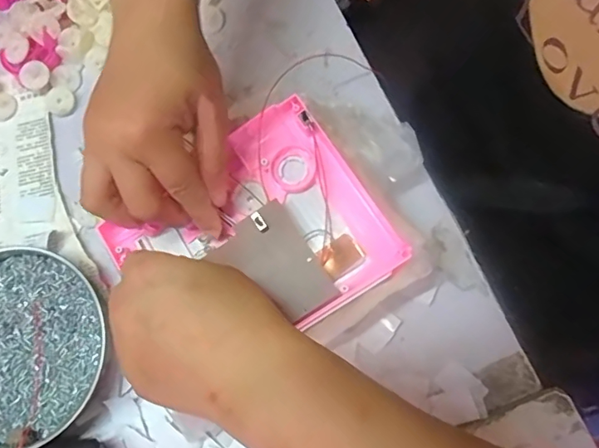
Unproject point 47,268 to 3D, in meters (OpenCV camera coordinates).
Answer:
(-0.178, 0.032, 0.345)

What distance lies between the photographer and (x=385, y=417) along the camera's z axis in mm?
201

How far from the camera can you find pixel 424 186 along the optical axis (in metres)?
0.371

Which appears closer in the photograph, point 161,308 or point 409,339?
point 161,308

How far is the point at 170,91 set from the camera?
27.8 cm

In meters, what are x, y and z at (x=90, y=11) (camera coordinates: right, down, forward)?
(-0.167, -0.170, 0.404)

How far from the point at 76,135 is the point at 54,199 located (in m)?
0.054

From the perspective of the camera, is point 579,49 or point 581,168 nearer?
point 579,49

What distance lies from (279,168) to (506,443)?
222mm

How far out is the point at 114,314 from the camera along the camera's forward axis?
24.6 cm

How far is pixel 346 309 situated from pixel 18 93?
0.315 m

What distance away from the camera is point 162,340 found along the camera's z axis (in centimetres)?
23.5

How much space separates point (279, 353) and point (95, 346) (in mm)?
178

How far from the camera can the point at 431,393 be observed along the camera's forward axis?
33.1cm

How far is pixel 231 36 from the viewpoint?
0.412 m

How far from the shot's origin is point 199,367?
0.739 ft

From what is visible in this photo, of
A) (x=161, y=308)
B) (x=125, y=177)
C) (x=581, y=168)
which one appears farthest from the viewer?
(x=581, y=168)

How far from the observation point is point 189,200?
0.983 feet

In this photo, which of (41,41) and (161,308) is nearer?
(161,308)

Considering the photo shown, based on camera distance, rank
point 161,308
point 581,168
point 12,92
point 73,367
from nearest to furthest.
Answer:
point 161,308 < point 73,367 < point 581,168 < point 12,92

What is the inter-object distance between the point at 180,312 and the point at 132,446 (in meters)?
0.152

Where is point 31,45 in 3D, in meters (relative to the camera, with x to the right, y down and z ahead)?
(-0.214, -0.142, 0.397)

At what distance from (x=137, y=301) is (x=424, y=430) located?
14.2 cm
